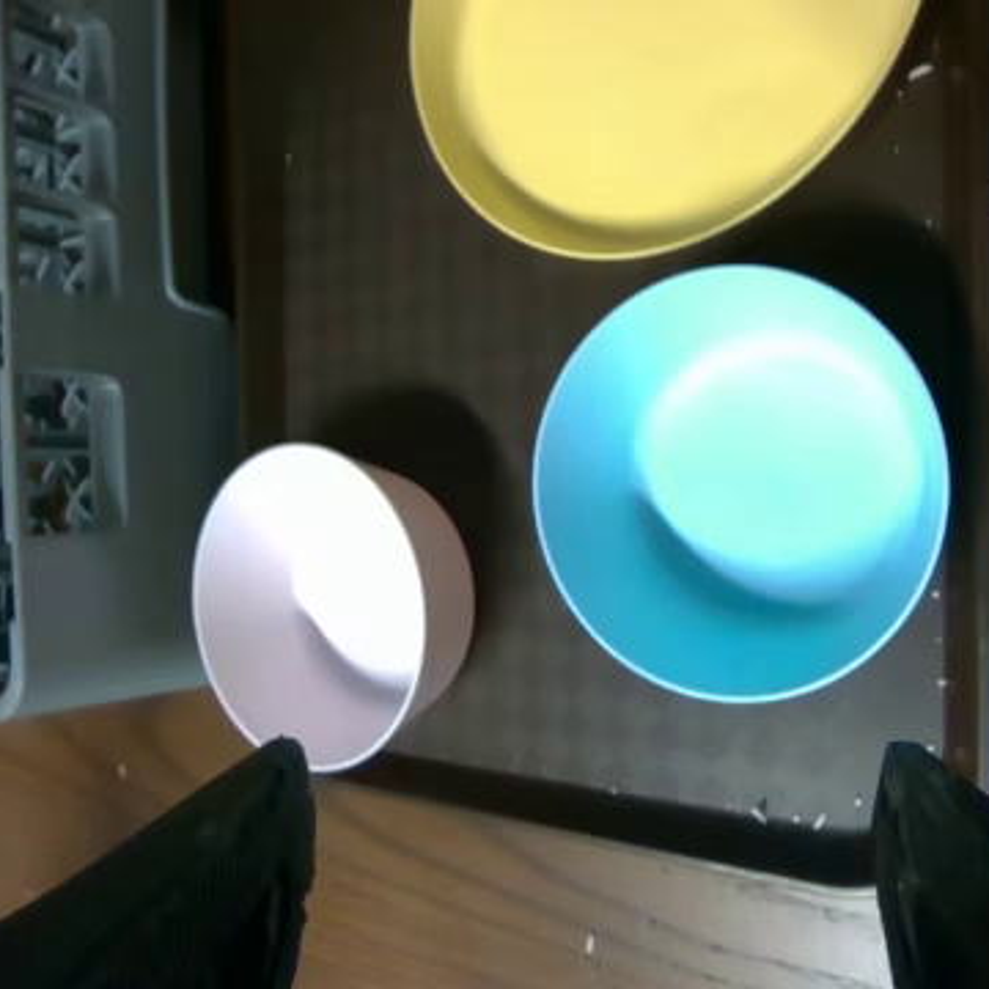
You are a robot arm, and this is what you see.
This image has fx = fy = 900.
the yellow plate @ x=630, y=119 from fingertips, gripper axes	right: 1.5 cm, up: 6.0 cm and forward: 25.8 cm
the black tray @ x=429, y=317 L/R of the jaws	left
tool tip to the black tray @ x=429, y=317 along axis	27.5 cm
